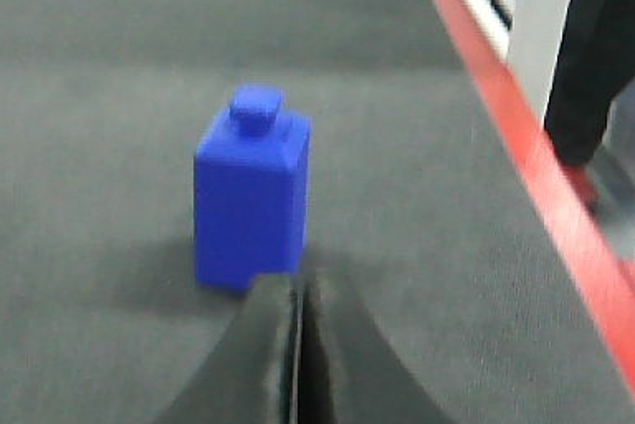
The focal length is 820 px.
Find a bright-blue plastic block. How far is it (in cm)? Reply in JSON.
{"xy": [253, 154], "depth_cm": 34.8}
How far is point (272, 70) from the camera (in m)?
0.620
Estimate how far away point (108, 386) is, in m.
0.322
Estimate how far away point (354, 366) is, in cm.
9.3
